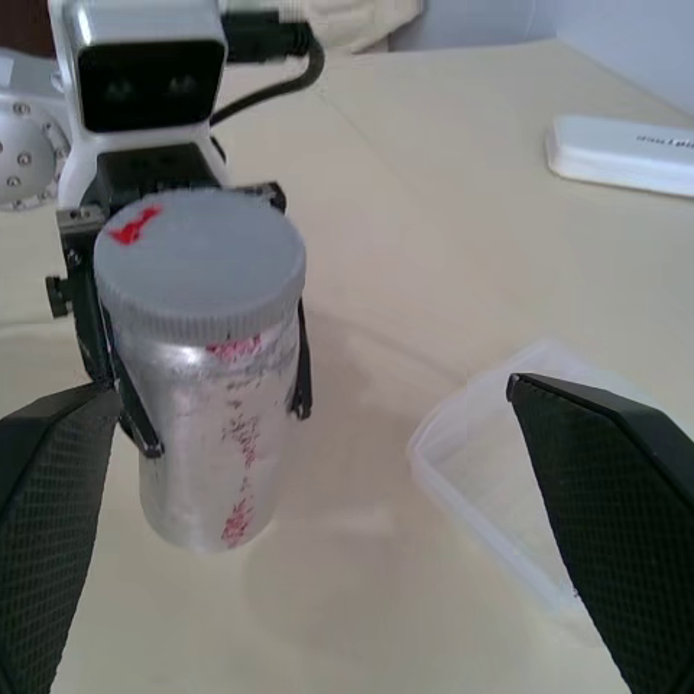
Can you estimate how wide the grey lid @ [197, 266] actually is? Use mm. 47 mm
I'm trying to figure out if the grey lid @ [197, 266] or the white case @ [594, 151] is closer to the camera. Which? The grey lid
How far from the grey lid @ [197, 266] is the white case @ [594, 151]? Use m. 0.543 m
